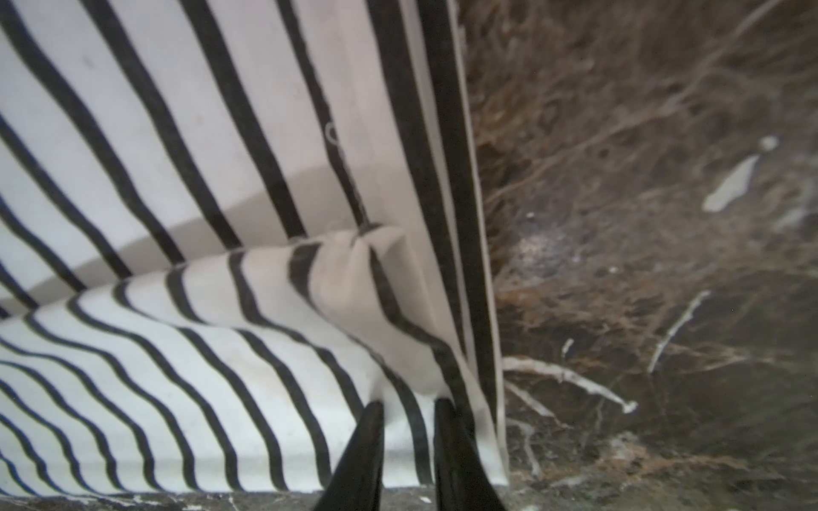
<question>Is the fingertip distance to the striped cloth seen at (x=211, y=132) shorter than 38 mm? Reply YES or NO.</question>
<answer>NO</answer>
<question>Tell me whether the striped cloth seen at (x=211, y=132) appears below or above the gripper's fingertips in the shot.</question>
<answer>above</answer>
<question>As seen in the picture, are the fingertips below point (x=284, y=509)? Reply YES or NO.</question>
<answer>NO</answer>
